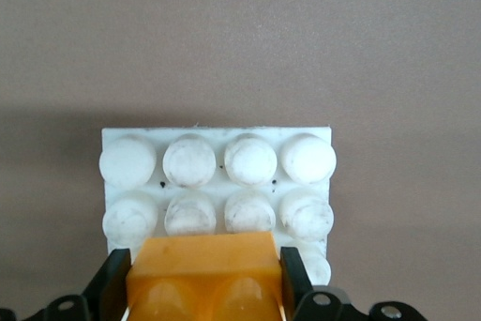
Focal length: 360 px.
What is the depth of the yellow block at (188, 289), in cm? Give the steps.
Actual span ≈ 5.9 cm
Opposite edges: (127, 289), (282, 289)
Apparent span = 282 - 127 = 155 px
Distance = focal length × actual span / apparent span = 360 × 5.9 / 155 = 13.7 cm
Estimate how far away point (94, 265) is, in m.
0.21
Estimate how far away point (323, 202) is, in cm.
20.1
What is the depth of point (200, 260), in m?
0.15
